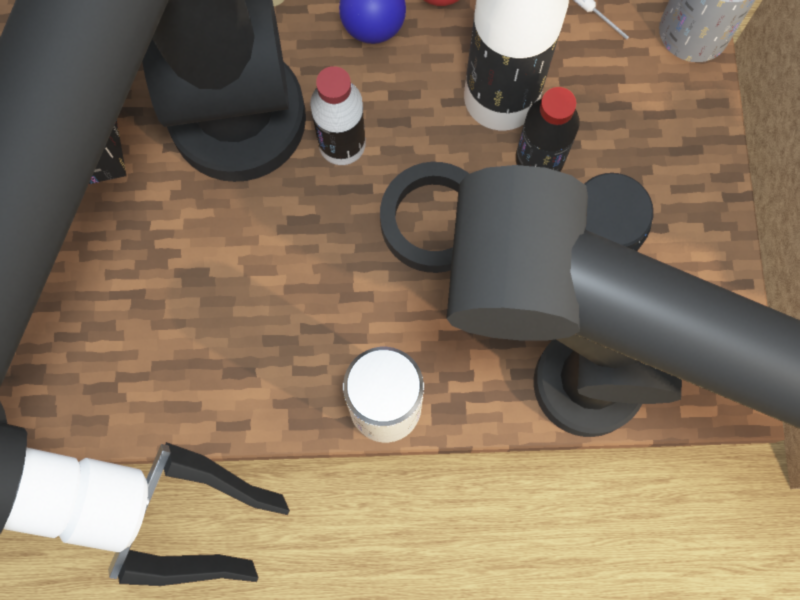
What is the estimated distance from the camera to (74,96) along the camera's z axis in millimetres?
588

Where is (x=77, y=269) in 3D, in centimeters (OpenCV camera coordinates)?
(-31.1, -2.9, 97.3)

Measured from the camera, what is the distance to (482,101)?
964mm

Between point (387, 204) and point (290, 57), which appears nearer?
point (387, 204)

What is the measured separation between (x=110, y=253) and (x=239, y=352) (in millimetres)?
162

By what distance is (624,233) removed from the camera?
2.736 ft

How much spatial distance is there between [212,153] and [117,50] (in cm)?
37.1

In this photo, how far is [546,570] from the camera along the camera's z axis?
1.505 metres

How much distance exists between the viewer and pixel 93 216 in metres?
0.987

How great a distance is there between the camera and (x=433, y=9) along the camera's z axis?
3.422 feet

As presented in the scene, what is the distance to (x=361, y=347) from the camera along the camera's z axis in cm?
95.3

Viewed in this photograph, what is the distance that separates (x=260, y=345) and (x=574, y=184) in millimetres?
461

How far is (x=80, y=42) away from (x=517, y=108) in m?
0.484

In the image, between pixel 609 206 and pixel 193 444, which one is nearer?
pixel 609 206

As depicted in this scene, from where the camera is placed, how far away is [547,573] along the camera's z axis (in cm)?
150.3

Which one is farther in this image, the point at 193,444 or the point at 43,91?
the point at 193,444

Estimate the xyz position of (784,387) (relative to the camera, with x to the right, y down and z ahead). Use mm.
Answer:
(214, 49, 561)

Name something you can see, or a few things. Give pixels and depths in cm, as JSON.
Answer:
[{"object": "bottle", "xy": [338, 117], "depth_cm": 90.3}]
